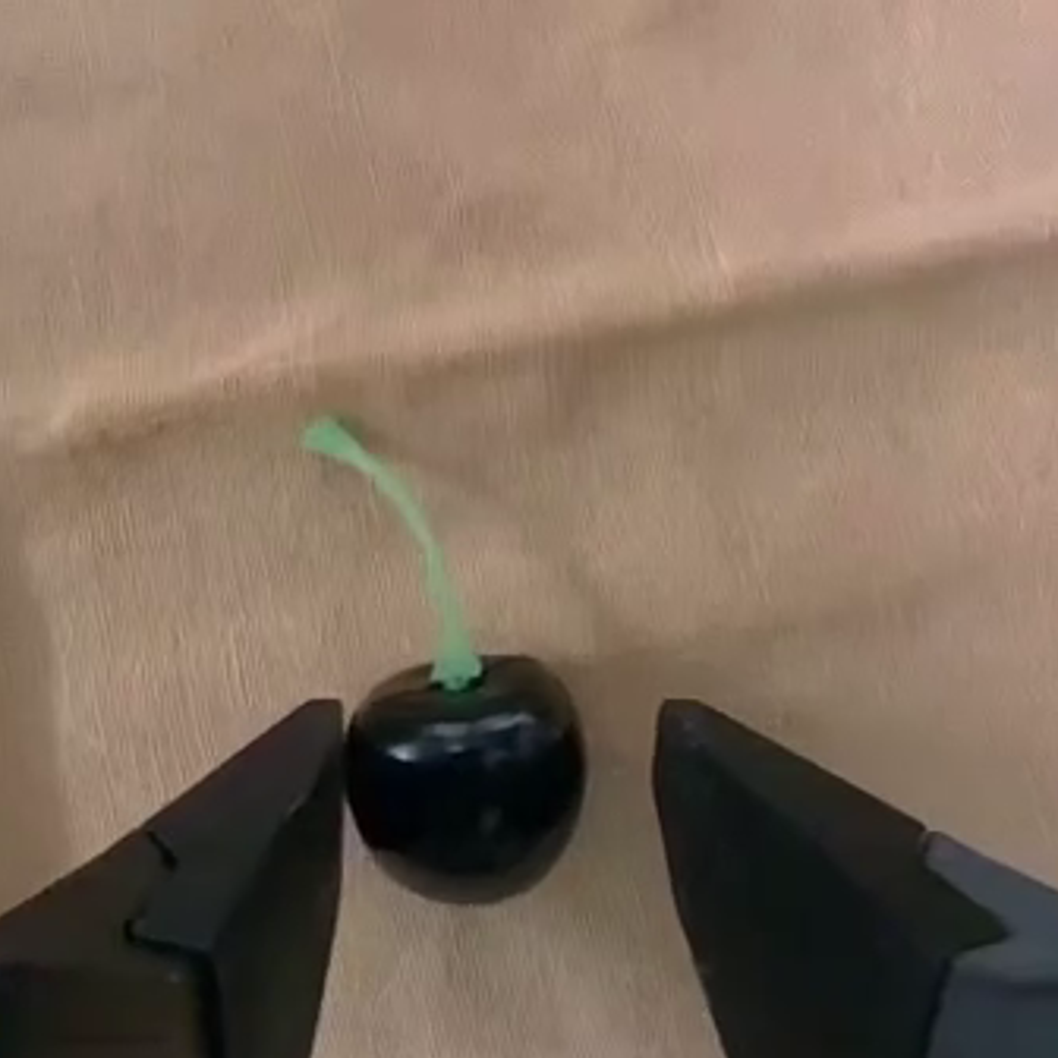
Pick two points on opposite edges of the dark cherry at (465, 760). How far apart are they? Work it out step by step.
Actual span ≈ 1.9 cm
Edges: (455, 690), (482, 880)
Span in pixels = √((482 - 455)² + (880 - 690)²) = 192 px
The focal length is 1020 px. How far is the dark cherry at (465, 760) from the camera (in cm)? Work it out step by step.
Depth = focal length × actual span / span in pixels = 1020 × 1.9 / 192 = 10.1 cm
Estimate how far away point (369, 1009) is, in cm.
11.0
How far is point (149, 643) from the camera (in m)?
0.112
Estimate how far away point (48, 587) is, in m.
0.113
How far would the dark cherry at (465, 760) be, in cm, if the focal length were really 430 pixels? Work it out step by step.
Depth = focal length × actual span / span in pixels = 430 × 1.9 / 192 = 4.3 cm
